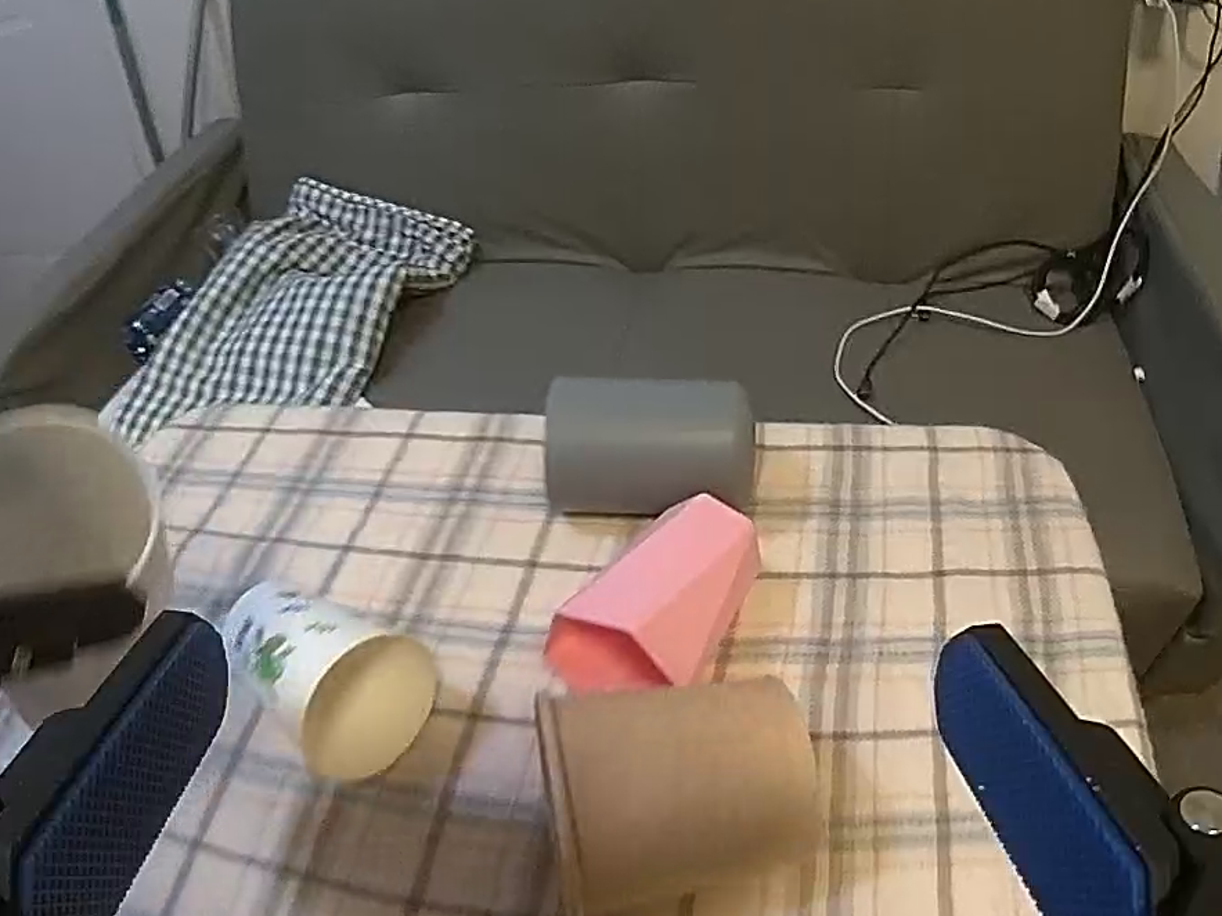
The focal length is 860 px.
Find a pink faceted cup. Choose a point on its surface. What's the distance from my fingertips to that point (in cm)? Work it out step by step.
Where the fingertips would meet: at (593, 610), depth ≈ 12.9 cm
Pink faceted cup: at (656, 609), depth ≈ 32.1 cm
Forward = object depth - fingertip depth = 32.1 - 12.9 = 19.2 cm
Right of the fingertips ≈ 2.6 cm
Down from the fingertips ≈ 5.4 cm
Total distance = sqrt(forward^2 + right^2 + down^2) = sqrt(19.2^2 + 2.6^2 + 5.4^2) = 20.1 cm
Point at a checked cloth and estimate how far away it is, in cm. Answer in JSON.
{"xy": [296, 310], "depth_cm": 91.1}
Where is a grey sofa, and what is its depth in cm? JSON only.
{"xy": [682, 111], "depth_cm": 94.3}
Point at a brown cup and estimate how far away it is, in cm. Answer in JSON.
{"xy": [674, 782], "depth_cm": 24.5}
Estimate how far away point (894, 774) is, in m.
0.308
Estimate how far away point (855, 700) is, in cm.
33.9
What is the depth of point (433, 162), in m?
1.045
